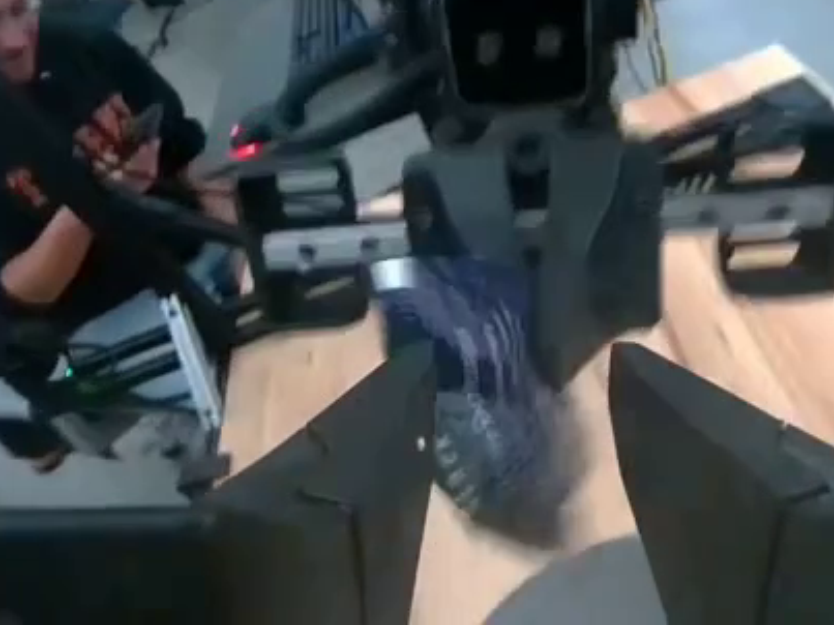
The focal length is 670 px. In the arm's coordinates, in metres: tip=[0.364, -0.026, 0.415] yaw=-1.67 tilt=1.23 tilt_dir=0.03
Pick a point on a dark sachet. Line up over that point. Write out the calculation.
Dark sachet: pixel (474, 354)
Where the gripper would land: (577, 472)
Gap right in the picture ≈ -0.014 m
Gap up in the picture ≈ 0.019 m
Picture right, in the arm's axes = (cos(yaw), sin(yaw)) = (cos(-1.67), sin(-1.67)) = (-0.099, -0.995)
Picture up, in the arm's axes = (-sin(yaw), cos(yaw)) = (0.995, -0.099)
Move = gap right · picture right + gap up · picture up = -0.014 · (-0.099, -0.995) + 0.019 · (0.995, -0.099) = (0.020, 0.012) m
Goal = tip + move = (0.364, -0.026) + (0.020, 0.012) = (0.384, -0.014) m
Length of the move = √(0.020² + 0.012²) = 0.023 m
Lined up already (within 0.02 m)? 0.023 ≥ 0.02, so no
